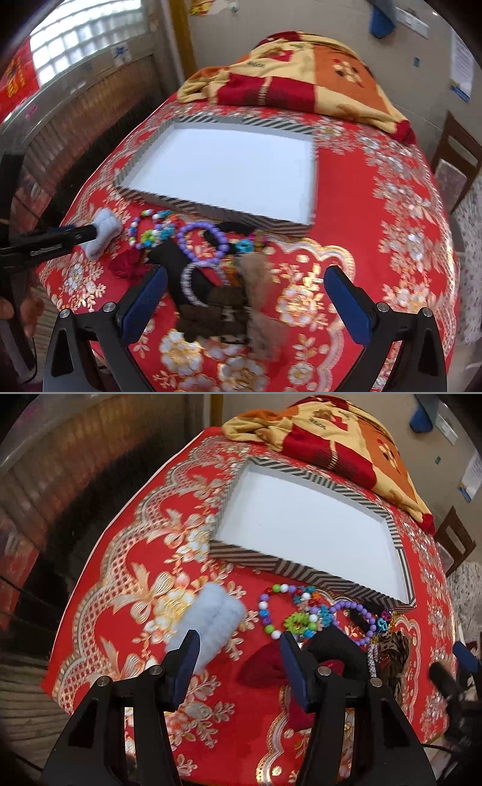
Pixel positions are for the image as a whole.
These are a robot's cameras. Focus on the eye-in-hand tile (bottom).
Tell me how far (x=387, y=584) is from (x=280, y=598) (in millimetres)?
213

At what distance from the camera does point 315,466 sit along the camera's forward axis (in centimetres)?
36.5

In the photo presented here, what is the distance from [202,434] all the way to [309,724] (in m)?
0.671

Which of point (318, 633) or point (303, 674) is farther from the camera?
point (318, 633)

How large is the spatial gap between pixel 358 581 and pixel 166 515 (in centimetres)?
30.7

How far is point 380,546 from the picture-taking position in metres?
0.278

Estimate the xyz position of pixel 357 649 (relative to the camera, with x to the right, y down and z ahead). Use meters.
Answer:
(0.134, 0.065, 0.172)

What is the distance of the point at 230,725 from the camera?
157 millimetres

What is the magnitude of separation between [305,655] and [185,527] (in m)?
0.225

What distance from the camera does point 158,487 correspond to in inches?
10.85

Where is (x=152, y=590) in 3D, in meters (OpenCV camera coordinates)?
(-0.101, -0.001, 0.204)

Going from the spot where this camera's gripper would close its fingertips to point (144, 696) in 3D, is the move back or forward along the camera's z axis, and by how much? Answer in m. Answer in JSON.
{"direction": "back", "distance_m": 0.072}

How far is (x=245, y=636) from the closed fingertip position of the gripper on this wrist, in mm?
66

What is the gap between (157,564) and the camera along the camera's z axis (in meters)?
0.217

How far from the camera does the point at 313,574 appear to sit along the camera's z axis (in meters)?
0.199

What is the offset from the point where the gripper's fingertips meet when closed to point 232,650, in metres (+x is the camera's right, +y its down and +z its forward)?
(-0.006, 0.027, 0.058)

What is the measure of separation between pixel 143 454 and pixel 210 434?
201 millimetres

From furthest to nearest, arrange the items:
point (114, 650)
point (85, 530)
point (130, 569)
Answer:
point (85, 530)
point (130, 569)
point (114, 650)

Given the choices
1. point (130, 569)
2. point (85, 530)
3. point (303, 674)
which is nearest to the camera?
point (303, 674)

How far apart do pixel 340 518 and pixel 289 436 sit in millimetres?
281

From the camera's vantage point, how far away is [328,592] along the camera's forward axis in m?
0.225

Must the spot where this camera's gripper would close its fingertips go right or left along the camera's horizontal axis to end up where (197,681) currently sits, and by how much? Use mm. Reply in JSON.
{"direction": "left", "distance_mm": 42}

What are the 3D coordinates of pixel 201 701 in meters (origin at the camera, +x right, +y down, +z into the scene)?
(-0.038, 0.113, 0.164)

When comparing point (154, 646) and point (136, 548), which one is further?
point (136, 548)

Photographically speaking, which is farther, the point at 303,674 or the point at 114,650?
the point at 114,650

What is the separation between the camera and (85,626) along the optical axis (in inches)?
6.88

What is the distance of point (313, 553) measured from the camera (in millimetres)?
245
